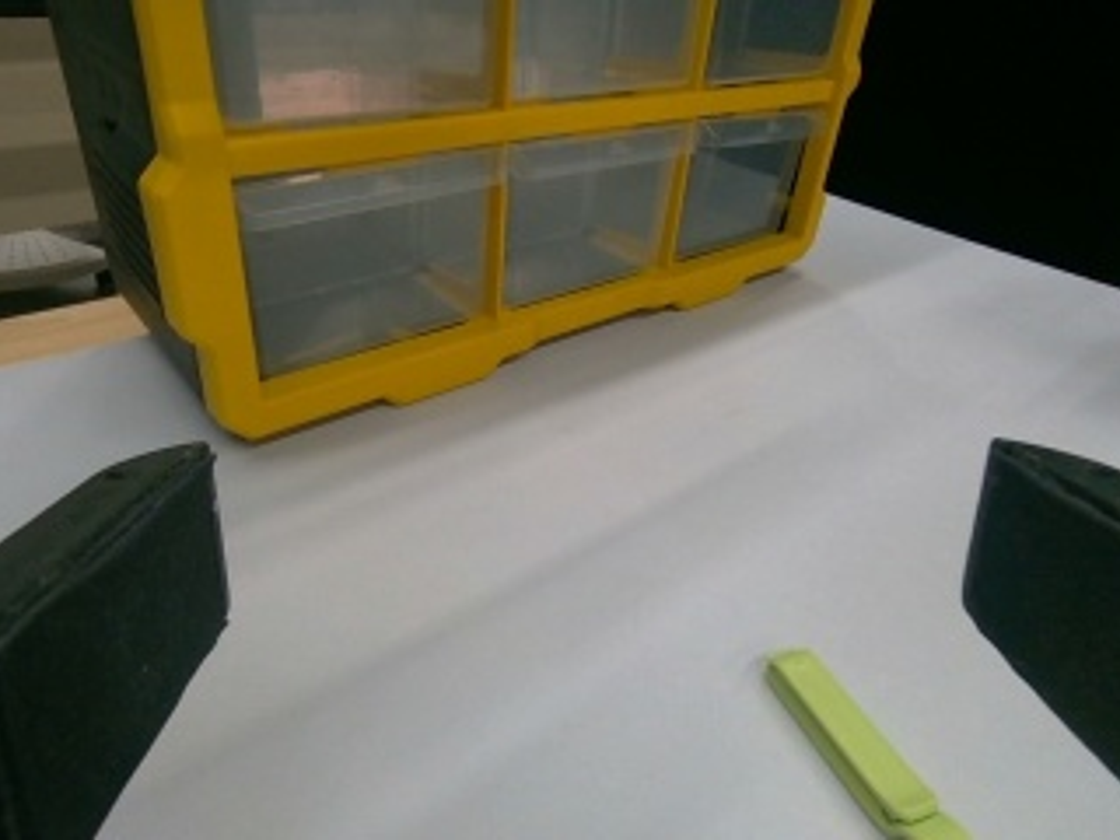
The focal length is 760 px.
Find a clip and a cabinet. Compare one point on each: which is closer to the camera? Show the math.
Clip: at (859, 743), depth ~ 20.3 cm
Cabinet: at (299, 372), depth ~ 31.4 cm
Compare the depths: 20.3 < 31.4
Answer: clip
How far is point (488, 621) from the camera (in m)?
0.245
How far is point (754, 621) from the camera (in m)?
0.251
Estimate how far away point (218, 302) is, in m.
0.263
